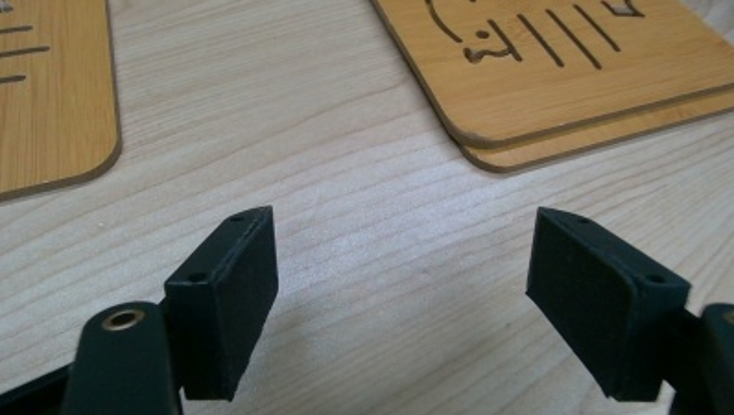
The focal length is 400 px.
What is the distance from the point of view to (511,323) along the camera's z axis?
115 millimetres

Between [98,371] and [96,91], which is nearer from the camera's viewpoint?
[98,371]

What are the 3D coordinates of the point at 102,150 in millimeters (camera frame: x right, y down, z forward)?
(-89, -19, 133)

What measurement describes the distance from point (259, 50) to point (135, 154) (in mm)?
66

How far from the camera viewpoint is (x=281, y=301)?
0.114 m

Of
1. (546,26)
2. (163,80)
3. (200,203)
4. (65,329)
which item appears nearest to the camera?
(65,329)

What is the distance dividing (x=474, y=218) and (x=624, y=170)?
0.063m

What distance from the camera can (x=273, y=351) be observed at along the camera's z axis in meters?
0.107

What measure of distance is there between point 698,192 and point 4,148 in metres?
0.240

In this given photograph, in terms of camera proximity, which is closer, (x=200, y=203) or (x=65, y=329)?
(x=65, y=329)

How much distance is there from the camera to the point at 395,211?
132 millimetres

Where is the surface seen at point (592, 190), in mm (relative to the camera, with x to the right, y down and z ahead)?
(80, -6, 141)

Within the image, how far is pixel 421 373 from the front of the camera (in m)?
0.107

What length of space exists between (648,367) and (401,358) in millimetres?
58

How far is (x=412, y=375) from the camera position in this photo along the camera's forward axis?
0.106 m

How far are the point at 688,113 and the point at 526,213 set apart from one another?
8.8 centimetres

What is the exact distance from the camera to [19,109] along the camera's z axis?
0.140 m

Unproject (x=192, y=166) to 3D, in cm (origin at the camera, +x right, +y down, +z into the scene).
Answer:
(-5.9, -1.4, 13.6)

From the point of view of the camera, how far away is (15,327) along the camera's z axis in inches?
4.16

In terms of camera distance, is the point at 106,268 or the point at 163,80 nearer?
the point at 106,268

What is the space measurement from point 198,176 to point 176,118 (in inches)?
1.12

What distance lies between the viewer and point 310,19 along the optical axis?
18.1 cm

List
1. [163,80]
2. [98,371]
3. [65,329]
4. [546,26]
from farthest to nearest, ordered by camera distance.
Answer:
[546,26] → [163,80] → [65,329] → [98,371]
